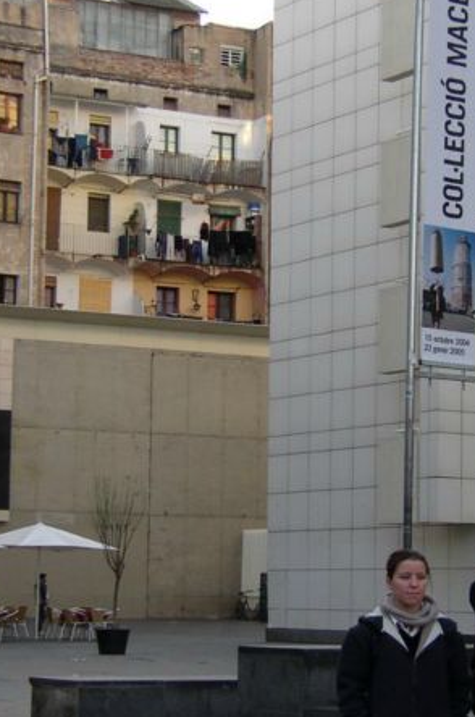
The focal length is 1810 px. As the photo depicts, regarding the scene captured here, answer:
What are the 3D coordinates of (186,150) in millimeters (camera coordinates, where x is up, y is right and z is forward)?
(8006, -1962, 70064)

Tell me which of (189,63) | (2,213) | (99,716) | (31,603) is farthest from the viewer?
(189,63)

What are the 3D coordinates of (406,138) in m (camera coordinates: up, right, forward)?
(4.32, 3.31, 35.57)

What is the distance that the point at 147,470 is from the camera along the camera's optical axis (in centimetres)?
5290

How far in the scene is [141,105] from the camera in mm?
69556

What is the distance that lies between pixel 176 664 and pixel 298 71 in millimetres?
15433

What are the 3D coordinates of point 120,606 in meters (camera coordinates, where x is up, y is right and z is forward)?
(-7.11, -3.36, 51.90)

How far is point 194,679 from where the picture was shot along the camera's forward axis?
18172mm

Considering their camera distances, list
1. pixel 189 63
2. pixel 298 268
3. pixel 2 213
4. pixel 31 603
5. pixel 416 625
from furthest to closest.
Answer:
pixel 189 63 → pixel 2 213 → pixel 31 603 → pixel 298 268 → pixel 416 625

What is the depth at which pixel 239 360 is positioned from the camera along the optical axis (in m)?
54.7

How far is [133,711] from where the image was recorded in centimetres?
1750

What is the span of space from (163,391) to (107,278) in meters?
13.7

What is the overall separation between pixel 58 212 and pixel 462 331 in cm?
4251

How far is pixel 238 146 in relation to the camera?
71.4 meters

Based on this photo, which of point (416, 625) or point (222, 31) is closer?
point (416, 625)

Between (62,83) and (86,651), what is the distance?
36101 mm

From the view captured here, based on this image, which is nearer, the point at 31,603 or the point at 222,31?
the point at 31,603

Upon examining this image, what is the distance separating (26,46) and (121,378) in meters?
15.0

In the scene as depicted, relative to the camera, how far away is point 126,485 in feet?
172

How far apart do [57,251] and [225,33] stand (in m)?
13.8

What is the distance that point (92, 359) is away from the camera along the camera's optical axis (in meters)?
52.5

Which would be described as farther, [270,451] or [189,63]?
[189,63]

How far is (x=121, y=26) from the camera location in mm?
74643
